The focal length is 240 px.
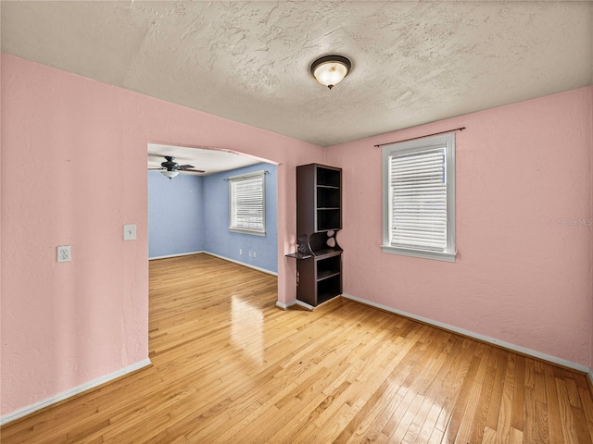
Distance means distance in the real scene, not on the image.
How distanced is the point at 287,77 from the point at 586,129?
250cm

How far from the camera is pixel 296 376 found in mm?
2004

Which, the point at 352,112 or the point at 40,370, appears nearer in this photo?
the point at 40,370

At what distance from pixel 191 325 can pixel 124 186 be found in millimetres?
1769

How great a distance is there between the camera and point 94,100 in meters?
1.85

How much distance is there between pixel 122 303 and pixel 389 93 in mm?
2929

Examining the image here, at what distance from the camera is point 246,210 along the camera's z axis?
5.80 metres

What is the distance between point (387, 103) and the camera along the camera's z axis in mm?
2297

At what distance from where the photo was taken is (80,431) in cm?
150

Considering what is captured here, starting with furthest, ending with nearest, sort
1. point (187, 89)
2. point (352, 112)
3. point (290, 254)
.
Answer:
point (290, 254) → point (352, 112) → point (187, 89)

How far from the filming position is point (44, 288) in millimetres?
1688

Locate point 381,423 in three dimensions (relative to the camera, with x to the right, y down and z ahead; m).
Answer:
(0.55, 1.31, 1.56)

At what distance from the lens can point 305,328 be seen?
110 inches

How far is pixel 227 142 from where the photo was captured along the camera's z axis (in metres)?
2.66

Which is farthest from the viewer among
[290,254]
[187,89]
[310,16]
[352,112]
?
[290,254]

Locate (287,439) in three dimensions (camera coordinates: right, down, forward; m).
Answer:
(-0.05, 1.32, 1.45)

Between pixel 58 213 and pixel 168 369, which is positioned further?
pixel 168 369

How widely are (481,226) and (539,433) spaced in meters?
1.68

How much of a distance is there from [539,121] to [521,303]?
171 centimetres

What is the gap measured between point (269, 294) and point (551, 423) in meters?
3.16

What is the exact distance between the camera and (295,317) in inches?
121

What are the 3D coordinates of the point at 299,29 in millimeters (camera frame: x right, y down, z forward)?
(18, -1094, 1356)

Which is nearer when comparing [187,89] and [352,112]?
[187,89]
